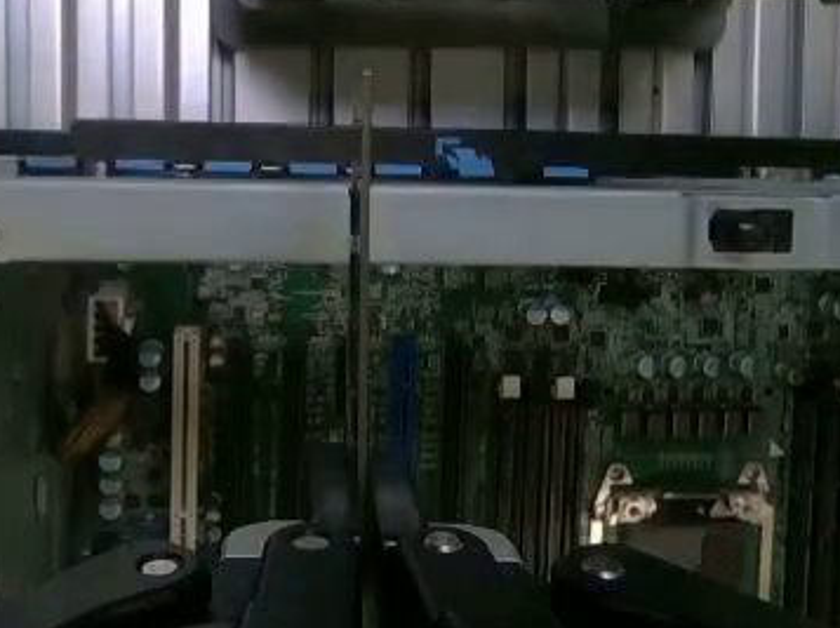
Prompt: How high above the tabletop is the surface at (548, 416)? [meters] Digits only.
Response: 0.022

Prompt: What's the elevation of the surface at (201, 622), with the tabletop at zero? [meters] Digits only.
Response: 0.266

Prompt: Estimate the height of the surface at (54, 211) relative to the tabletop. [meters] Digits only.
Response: 0.168

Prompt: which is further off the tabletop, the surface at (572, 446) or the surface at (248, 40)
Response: surface at (572, 446)

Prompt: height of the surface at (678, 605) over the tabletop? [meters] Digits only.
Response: 0.277

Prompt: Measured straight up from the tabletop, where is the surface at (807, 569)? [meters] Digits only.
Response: 0.020

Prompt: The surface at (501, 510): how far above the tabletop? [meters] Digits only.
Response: 0.020

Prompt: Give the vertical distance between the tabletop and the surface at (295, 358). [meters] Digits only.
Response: 0.017

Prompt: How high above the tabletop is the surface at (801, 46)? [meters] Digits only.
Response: 0.000

